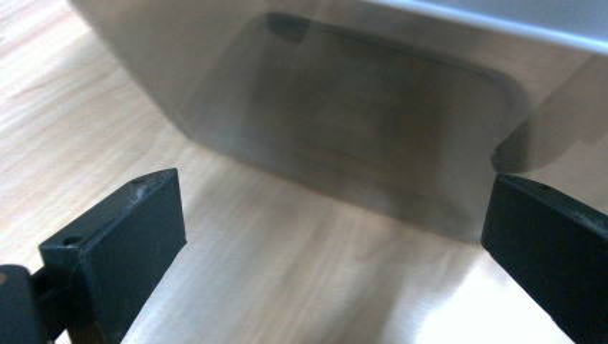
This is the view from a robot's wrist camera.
Of the spot at pixel <89, 268> and the spot at pixel <248, 316>, the one nearer the lens is the spot at pixel <89, 268>.
The camera depth at the spot at pixel <323, 308> is 14 centimeters.
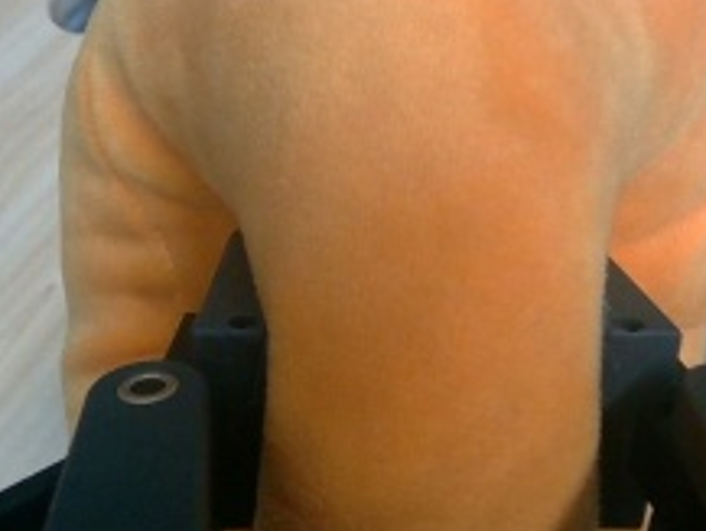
Of the spot at pixel <170, 376> and the spot at pixel <658, 285>, the one nearer the lens is the spot at pixel <170, 376>.
The camera depth at the spot at pixel <544, 317> is 7 centimeters.
